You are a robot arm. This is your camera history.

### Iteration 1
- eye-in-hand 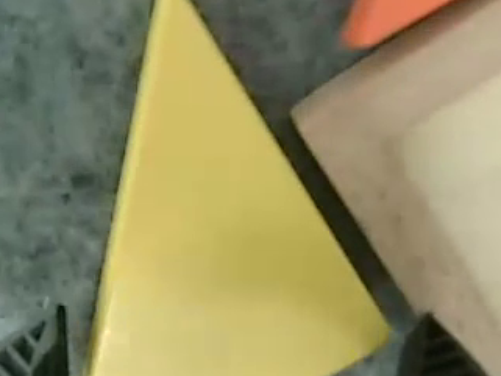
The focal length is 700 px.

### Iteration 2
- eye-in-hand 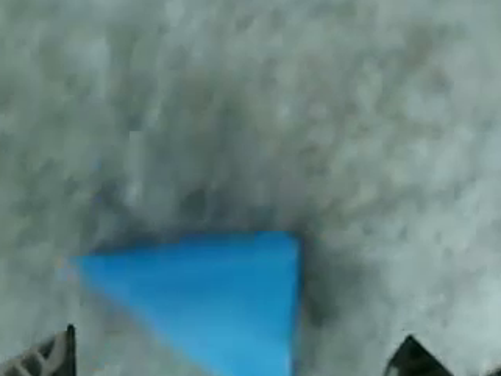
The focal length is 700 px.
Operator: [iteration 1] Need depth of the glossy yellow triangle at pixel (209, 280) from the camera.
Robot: Roughly 11.6 centimetres.
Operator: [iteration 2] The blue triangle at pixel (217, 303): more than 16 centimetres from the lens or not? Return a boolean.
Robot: False
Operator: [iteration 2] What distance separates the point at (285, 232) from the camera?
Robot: Roughly 12.2 centimetres.
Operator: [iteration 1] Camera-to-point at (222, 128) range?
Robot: Roughly 10.9 centimetres.
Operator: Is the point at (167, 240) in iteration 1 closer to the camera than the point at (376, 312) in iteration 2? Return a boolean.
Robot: True
